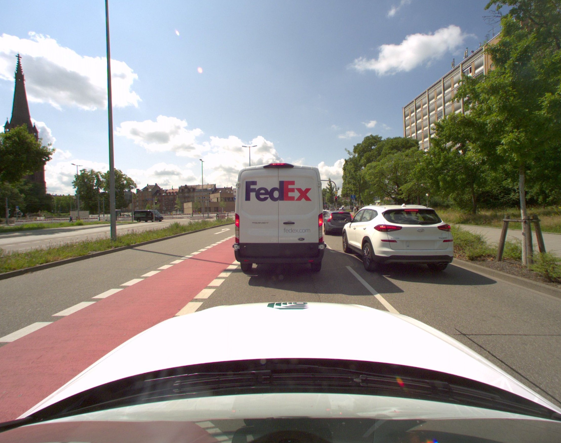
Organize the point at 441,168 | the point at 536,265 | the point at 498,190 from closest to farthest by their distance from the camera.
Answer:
1. the point at 536,265
2. the point at 441,168
3. the point at 498,190

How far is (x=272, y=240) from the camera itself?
530 cm

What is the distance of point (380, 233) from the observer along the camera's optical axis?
559 cm

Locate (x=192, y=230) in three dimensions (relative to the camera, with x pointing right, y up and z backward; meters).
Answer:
(-6.04, -0.62, -17.03)

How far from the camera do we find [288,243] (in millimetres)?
5233

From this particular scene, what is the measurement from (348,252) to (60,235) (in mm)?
22613

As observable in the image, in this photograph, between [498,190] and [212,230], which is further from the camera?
[498,190]

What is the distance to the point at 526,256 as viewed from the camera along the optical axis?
16.9 feet

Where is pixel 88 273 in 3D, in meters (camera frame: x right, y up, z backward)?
(-4.76, -1.27, -6.24)

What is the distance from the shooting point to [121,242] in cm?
1042

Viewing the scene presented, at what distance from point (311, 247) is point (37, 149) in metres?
32.2

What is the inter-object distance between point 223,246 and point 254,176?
5803mm

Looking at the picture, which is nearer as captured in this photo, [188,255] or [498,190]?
[188,255]

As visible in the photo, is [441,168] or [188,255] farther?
[441,168]

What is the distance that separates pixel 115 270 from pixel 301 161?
5.43 meters

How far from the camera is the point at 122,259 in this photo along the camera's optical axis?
7982 mm

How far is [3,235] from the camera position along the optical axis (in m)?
18.0

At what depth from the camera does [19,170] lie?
24.0 m

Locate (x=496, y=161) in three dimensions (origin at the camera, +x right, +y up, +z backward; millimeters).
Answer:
(5210, 1436, -5772)

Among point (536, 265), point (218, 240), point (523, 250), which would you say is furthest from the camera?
point (218, 240)

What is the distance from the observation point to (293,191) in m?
5.30

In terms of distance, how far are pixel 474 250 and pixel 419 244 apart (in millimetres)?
2549

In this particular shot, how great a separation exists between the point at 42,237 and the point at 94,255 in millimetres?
15270
